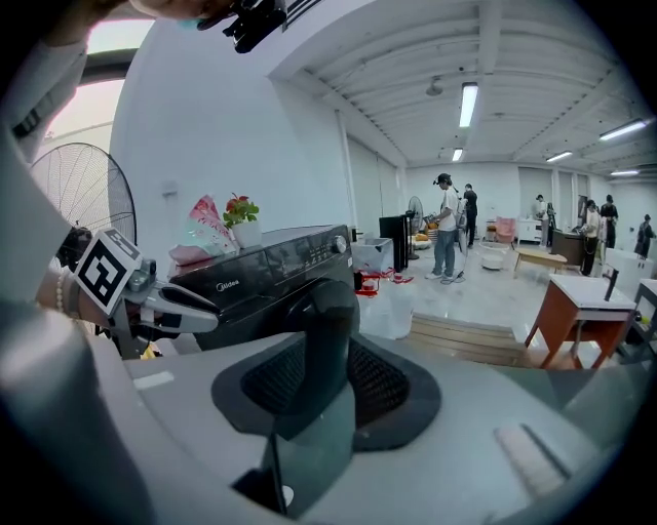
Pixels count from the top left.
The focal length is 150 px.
### Need depth of the machine at (261, 272) from the camera.
~1.1 feet

### At what distance from the camera does the spot at pixel (329, 177) appear?
~5.5 feet

### What's the range from the camera to the spot at pixel (334, 177)?
~5.8 feet

### What's the as-the-crow-flies distance from the spot at pixel (437, 167) to the machine at (261, 272)?
~19.2 feet

### I want to know how far the spot at pixel (422, 162) is from the camera.
~13.5 feet

### Give the depth of the spot at pixel (437, 167) relative to the camera.
~12.7 feet

### Checking: how far is the spot at pixel (386, 234) from my camera right now?
~8.4 feet

### Give the depth of the spot at pixel (410, 124) relative to the camera.
~7.4 feet

